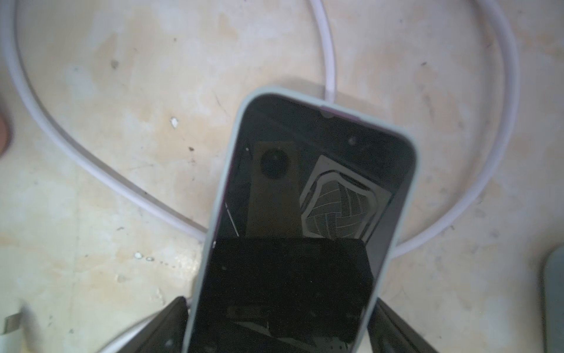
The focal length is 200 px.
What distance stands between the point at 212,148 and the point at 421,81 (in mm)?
100

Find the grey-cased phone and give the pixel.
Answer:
[304,189]

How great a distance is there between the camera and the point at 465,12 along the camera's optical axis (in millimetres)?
86

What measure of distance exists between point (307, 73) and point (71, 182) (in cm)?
12.5

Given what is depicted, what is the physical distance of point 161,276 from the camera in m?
0.10

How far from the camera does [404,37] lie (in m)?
0.09

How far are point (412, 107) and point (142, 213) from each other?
0.14 meters

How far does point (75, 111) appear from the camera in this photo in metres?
0.10

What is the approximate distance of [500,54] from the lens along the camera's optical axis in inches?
3.41

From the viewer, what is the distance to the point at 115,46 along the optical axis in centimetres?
9.2

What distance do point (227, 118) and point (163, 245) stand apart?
6.7 centimetres

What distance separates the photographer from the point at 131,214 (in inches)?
3.86

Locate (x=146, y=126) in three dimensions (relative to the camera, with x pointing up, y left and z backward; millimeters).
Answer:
(27, 63, -95)

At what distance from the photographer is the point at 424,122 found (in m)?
0.09

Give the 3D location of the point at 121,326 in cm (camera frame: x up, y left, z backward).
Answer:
(-6.8, 8.2, -10.2)
